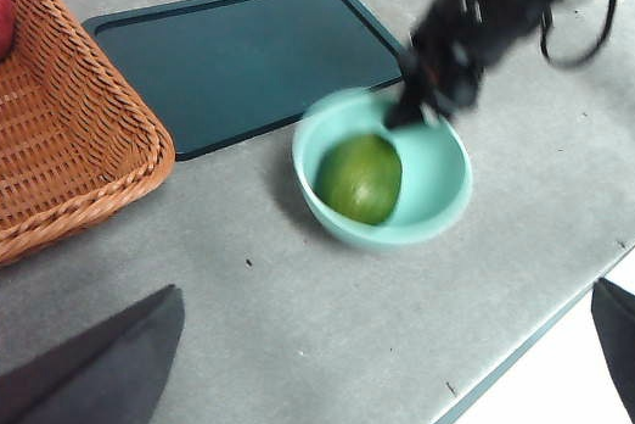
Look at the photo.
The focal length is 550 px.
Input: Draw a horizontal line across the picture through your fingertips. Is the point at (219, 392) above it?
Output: no
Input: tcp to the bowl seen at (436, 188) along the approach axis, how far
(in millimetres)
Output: 289 millimetres
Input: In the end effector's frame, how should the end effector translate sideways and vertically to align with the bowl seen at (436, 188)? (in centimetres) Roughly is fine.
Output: right by 3 centimetres, down by 10 centimetres
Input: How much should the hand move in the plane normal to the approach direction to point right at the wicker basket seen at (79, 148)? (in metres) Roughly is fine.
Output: left by 0.22 metres, down by 0.06 metres
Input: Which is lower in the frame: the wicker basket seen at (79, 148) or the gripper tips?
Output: the gripper tips
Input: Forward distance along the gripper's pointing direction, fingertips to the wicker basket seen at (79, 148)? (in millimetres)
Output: 265 millimetres
